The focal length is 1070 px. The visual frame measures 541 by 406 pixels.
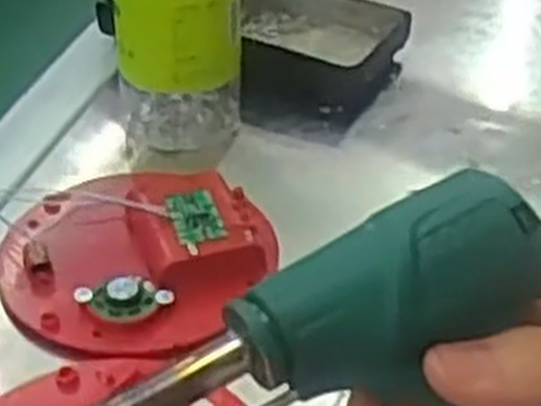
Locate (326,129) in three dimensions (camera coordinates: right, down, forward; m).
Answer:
(0.029, -0.039, 0.582)

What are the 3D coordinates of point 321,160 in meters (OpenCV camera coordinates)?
(0.026, -0.022, 0.570)

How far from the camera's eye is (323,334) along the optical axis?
29.0 centimetres

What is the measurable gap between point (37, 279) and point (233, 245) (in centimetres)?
8.7

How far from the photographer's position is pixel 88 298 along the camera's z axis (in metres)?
0.440

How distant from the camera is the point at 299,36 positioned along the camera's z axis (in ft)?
2.095

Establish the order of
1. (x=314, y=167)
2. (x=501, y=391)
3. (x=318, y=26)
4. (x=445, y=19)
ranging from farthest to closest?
1. (x=445, y=19)
2. (x=318, y=26)
3. (x=314, y=167)
4. (x=501, y=391)

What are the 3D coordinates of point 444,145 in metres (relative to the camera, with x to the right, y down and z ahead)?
(0.089, -0.029, 0.571)

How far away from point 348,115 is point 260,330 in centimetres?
30.8

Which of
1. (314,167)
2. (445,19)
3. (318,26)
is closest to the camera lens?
(314,167)

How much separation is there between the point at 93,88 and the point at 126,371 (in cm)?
24.8

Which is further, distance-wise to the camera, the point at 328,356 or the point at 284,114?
the point at 284,114

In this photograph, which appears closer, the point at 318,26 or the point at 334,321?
the point at 334,321

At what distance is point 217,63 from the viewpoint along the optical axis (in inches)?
20.78

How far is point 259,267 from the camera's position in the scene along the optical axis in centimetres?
46.0

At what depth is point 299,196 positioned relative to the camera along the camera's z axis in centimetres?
56.9

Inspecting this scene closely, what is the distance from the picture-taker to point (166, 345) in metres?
0.429

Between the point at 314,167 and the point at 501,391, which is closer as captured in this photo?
the point at 501,391

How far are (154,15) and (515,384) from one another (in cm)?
28.5

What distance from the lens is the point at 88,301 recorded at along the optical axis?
17.34 inches

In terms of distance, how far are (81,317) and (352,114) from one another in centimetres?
21.3

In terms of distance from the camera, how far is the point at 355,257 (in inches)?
11.70

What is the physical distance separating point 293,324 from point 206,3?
0.845 feet
